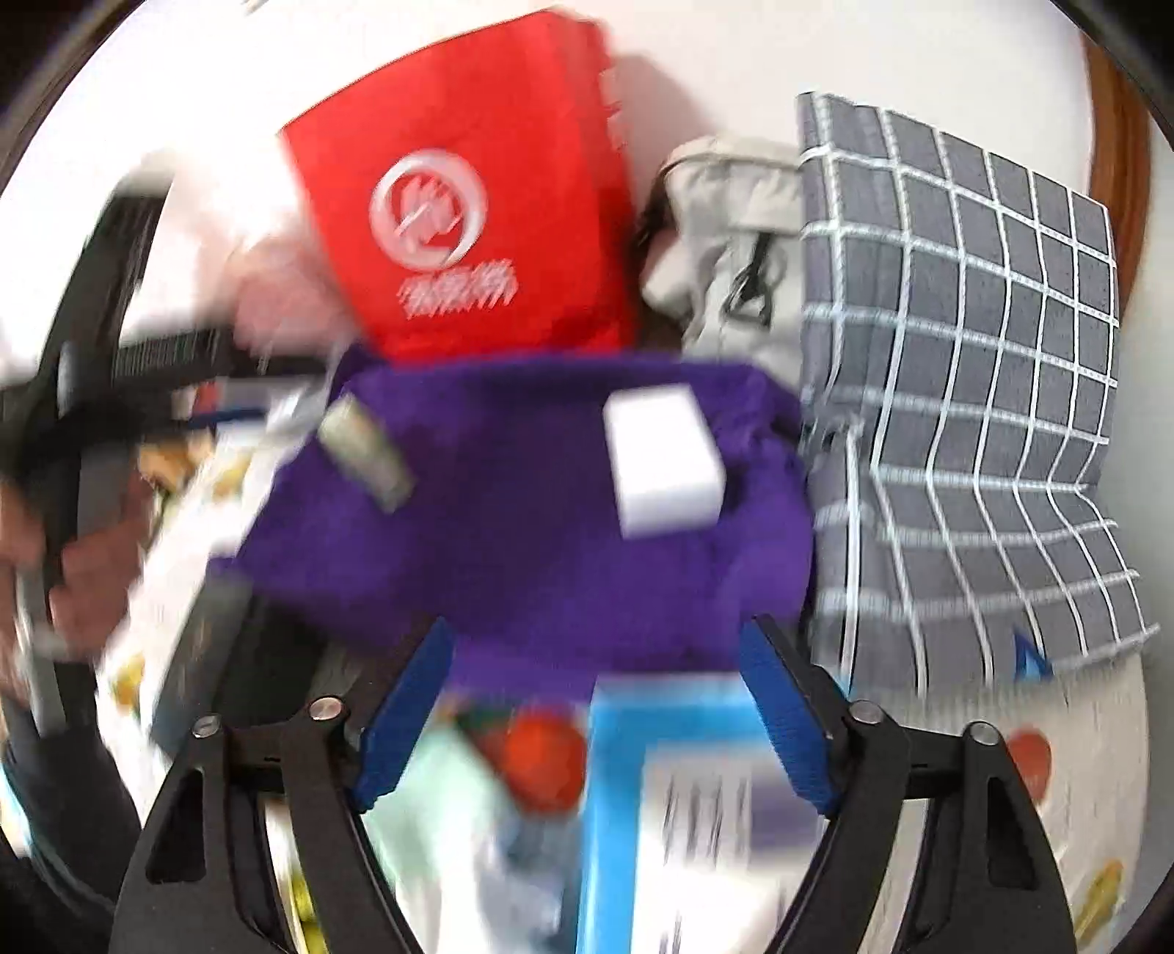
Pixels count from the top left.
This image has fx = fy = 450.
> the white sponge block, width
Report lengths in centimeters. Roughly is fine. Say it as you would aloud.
five centimetres
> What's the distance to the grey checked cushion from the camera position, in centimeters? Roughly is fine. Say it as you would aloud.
seventeen centimetres
